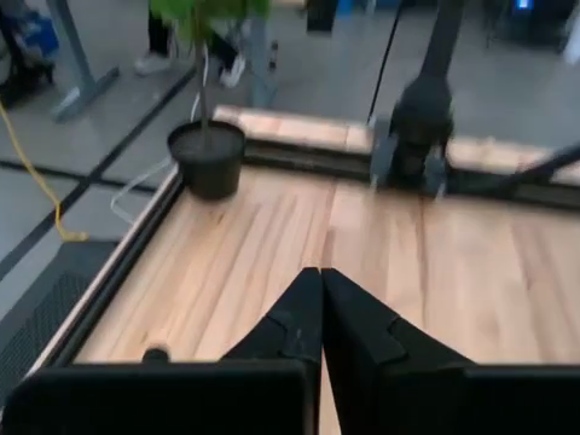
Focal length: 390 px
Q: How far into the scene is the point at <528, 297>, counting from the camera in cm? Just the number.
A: 51
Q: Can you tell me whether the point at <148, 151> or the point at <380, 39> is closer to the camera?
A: point at <148, 151>
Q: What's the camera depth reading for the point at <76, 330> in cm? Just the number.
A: 45
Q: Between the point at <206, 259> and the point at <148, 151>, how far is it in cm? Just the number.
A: 181
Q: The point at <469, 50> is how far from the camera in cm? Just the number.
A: 336
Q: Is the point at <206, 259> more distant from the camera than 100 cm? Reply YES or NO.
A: NO
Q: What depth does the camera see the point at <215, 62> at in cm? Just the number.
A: 295
